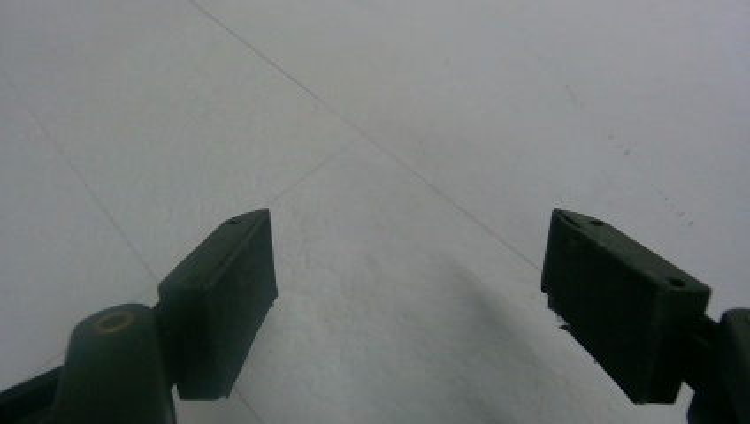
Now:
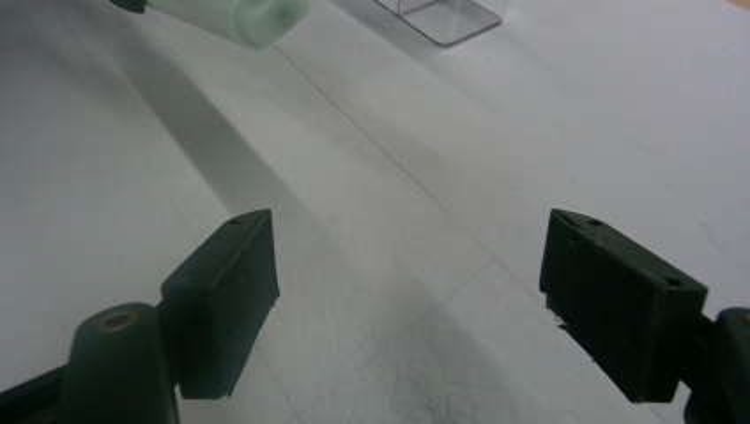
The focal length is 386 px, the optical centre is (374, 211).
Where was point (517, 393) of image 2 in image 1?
[377, 243]
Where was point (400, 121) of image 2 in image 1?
[278, 25]
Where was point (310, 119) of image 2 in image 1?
[186, 32]
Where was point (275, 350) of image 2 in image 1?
[139, 233]
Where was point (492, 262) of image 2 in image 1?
[361, 138]
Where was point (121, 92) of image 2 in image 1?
out of view
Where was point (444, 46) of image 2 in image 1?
out of view
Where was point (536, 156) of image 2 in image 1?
[413, 45]
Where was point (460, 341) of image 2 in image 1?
[324, 207]
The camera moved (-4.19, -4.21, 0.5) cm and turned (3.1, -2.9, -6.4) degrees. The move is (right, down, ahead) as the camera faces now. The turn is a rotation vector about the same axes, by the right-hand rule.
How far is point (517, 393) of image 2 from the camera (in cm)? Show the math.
Same point in image 1: (377, 243)
Lens distortion: small
With the camera's turn undone = (377, 243) rotated by (-3.1, 2.9, 6.4) degrees = (392, 265)
Shift in y = 265 - 393 = -128 px
Pixels from centre = 265 - 211 = 54 px
Depth = (focal length · move down - pixels from centre · move ahead) / shift = (386 · (-4.21) - 54 · 0.5) / (-128) = (-1625.06 - 27) / (-128) = -1652.06 / (-128) = 12.9 cm
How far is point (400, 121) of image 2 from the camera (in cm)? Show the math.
Same point in image 1: (278, 25)
Lens distortion: small
With the camera's turn undone = (278, 25) rotated by (-3.1, 2.9, 6.4) degrees = (320, 44)
Shift in x = 320 - 400 = -80 px
Pixels from centre = 320 - 374 = -54 px
Depth = (focal length · move right - pixels from centre · move ahead) / shift = (386 · (-4.19) - (-54) · 0.5) / (-80) = (-1617.34 - (-27)) / (-80) = -1590.34 / (-80) = 19.9 cm
